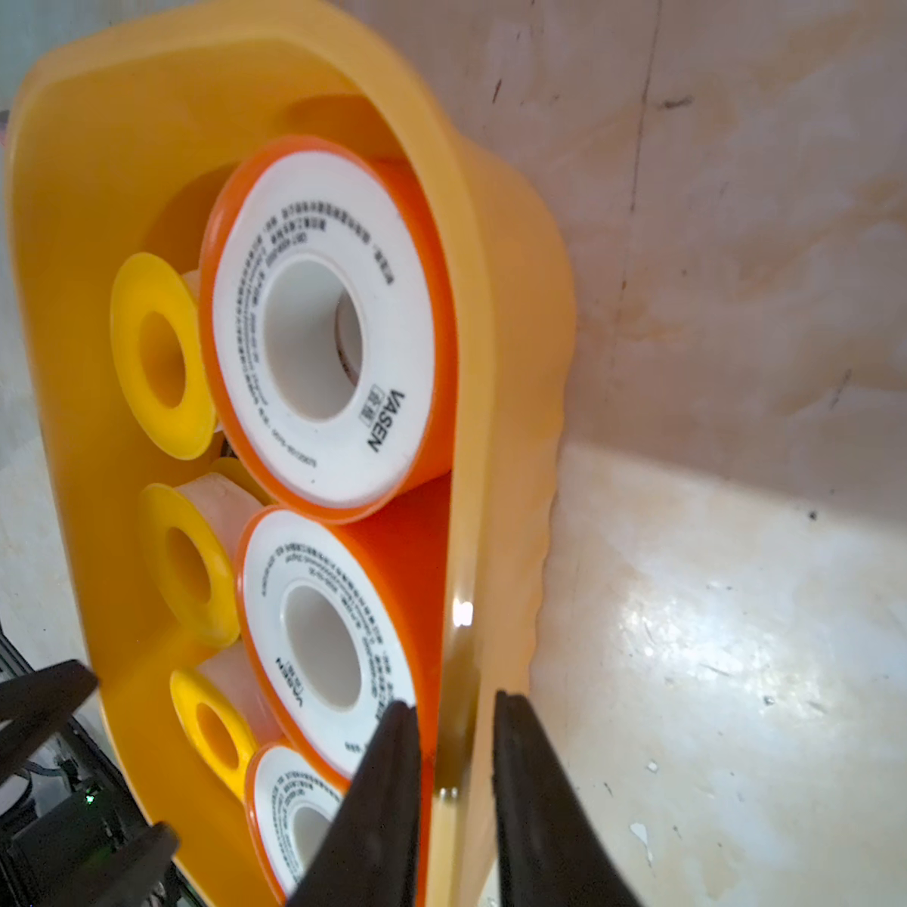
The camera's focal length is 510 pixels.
Operator question: how far should I jog the arm left/right and up/down to center on the plain yellow spool near (152, 297), in centimeters?
=> 9.3 cm to the left / 5.5 cm up
